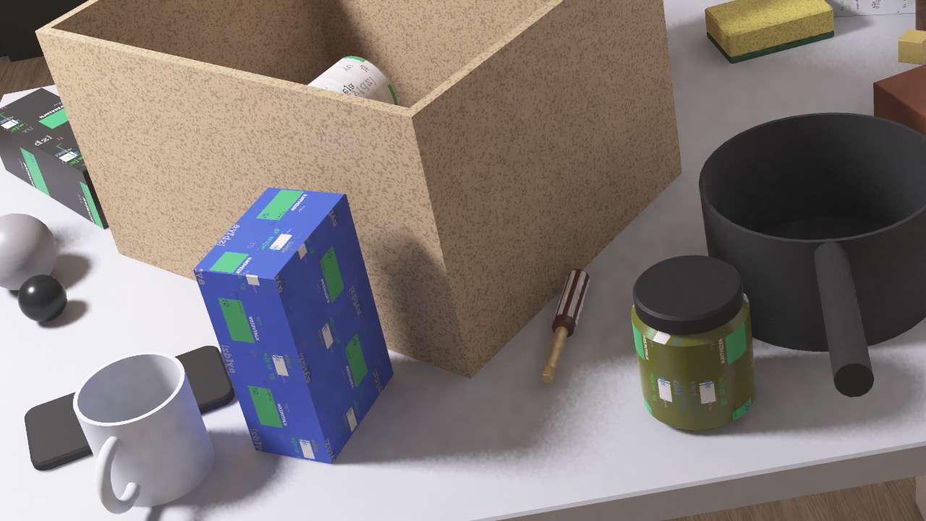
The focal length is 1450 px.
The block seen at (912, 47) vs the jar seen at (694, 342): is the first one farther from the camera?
Yes.
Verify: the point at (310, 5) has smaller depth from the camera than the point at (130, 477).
No.
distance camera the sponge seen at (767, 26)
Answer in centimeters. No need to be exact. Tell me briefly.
Looking through the camera, the sponge seen at (767, 26) is about 136 centimetres away.
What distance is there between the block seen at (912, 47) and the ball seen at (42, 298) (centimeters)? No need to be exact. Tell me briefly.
Straight-line distance, the block seen at (912, 47) to the ball seen at (42, 298): 79 centimetres.
